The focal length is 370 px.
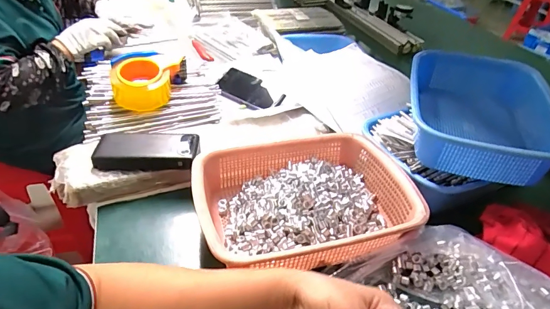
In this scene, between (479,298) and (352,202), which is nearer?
(479,298)

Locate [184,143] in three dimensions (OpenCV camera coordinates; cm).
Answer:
(-14.2, -1.7, 58.5)

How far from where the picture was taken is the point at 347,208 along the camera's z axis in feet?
1.73

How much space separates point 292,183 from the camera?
0.54 meters

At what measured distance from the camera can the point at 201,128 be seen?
0.67 m

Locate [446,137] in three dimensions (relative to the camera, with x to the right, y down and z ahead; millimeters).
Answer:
(222, -22, 481)

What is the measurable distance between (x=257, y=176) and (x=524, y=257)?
14.37 inches

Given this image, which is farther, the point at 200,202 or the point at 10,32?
the point at 10,32

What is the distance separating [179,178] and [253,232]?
16.2 centimetres

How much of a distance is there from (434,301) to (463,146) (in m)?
0.20

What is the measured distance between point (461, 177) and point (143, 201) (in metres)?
0.47

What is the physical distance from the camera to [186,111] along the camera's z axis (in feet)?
2.28

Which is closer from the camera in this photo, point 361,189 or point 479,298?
point 479,298

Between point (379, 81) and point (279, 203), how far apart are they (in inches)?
15.42

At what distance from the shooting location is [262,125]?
0.68 metres

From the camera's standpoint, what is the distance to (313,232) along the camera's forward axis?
494mm

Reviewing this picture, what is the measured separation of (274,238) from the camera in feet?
1.62

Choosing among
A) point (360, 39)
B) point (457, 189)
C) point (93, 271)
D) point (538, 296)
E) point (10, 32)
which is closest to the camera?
point (93, 271)

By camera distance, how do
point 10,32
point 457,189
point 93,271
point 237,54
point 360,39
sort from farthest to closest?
point 360,39 > point 237,54 > point 10,32 > point 457,189 > point 93,271

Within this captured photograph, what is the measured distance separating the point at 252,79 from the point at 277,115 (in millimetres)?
155

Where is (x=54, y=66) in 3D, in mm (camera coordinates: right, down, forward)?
(-494, -196, 833)

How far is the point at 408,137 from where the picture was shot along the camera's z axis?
607 mm

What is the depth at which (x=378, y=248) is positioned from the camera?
1.585 ft
